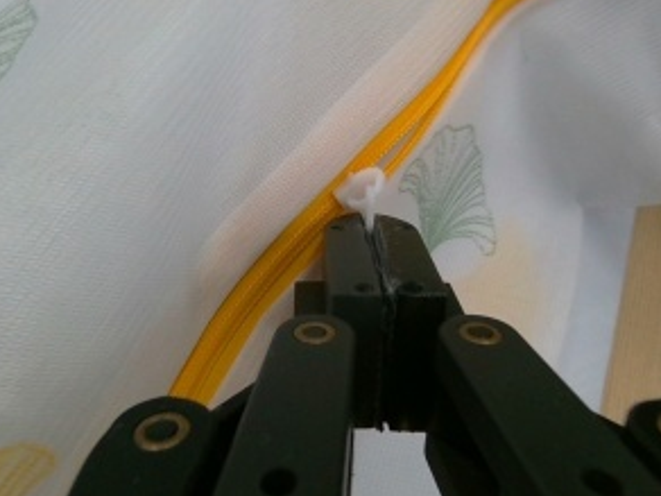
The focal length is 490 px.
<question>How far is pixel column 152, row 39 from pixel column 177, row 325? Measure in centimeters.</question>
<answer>Somewhere around 7 centimeters.</answer>
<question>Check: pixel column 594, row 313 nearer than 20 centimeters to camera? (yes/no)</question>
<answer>Yes</answer>
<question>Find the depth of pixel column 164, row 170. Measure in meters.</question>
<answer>Estimated at 0.12 meters.</answer>
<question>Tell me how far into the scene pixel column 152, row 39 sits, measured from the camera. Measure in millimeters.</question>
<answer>Maybe 126 millimeters.</answer>
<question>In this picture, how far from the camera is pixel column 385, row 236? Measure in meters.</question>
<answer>It's roughly 0.10 meters from the lens.</answer>
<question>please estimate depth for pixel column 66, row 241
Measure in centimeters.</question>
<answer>Somewhere near 10 centimeters.</answer>
